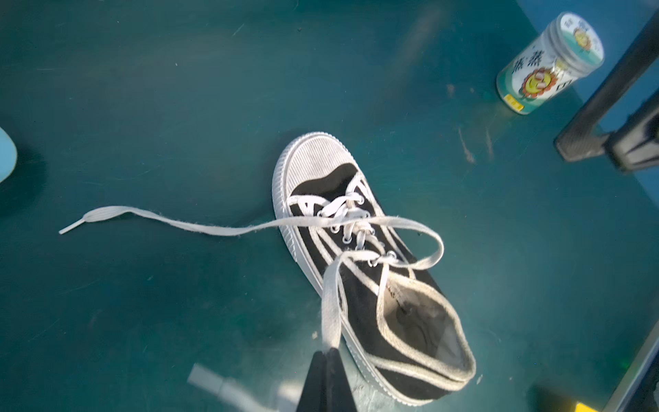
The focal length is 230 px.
Would you mind estimating how wide the small bottle at <564, 55> is, in centimetres? Round it. Answer in a sentence.
The real width of the small bottle at <564, 55> is roughly 7 cm.
